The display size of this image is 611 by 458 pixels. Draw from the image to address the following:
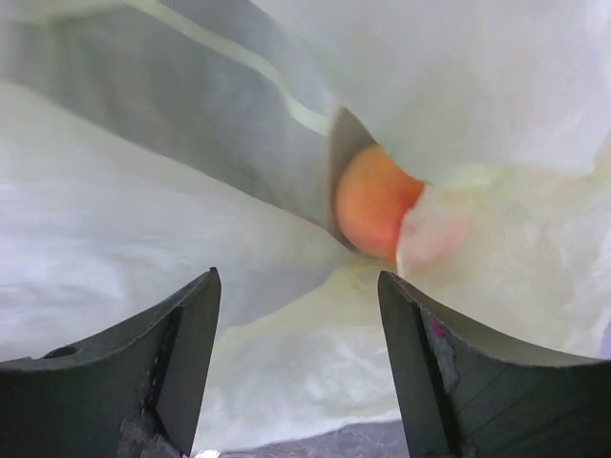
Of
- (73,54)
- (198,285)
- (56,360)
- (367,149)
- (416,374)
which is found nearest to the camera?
(56,360)

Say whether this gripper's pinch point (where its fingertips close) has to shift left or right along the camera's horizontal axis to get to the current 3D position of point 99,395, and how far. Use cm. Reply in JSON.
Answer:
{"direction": "left", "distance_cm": 3.2}

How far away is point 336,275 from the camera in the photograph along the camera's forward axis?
23.5 cm

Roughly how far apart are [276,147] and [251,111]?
0.027 m

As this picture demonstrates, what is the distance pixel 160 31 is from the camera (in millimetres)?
203

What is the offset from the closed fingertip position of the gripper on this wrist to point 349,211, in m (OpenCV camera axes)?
(0.030, -0.032, 0.082)

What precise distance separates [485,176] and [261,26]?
15.8 centimetres

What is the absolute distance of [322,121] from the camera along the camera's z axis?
0.237m

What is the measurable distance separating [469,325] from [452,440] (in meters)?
0.026

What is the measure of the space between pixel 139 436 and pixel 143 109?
0.611 feet

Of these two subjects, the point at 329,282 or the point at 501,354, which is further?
the point at 329,282

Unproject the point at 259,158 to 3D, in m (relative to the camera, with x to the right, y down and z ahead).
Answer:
(-0.028, -0.045, 0.236)

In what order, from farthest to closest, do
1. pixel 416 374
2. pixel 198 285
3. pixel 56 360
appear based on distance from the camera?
pixel 198 285, pixel 416 374, pixel 56 360

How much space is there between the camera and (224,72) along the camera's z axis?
21.6cm

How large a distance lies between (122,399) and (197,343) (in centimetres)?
4.7

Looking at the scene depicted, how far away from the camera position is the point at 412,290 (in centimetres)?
12.0

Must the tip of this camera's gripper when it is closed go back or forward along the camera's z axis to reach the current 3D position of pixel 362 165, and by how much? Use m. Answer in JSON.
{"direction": "forward", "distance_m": 0.086}

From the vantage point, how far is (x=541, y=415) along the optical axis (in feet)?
0.176

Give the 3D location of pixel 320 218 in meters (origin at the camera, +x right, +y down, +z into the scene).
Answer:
(0.011, -0.008, 0.258)

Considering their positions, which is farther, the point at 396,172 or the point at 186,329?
the point at 396,172

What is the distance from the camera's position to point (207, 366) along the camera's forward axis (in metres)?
0.129

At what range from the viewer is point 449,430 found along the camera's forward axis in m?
0.080

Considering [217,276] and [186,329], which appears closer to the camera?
[186,329]

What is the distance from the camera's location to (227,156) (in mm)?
232

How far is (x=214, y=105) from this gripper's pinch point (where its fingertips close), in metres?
0.130

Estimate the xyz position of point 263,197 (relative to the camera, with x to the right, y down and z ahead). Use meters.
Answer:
(-0.027, -0.021, 0.245)

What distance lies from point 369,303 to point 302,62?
15.0cm
